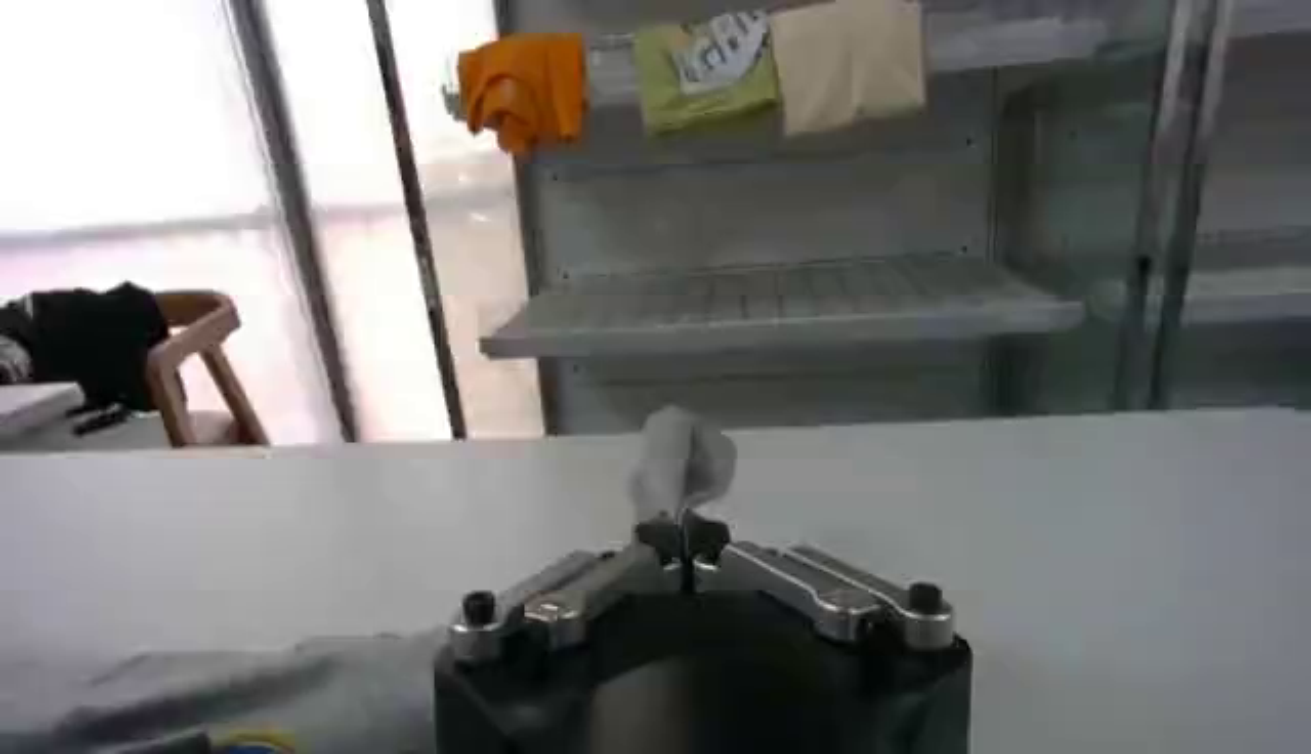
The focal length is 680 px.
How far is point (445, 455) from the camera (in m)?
0.510
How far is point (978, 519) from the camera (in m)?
0.368
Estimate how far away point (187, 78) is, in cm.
164.8
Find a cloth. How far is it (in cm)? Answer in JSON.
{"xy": [525, 72], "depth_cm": 93.3}
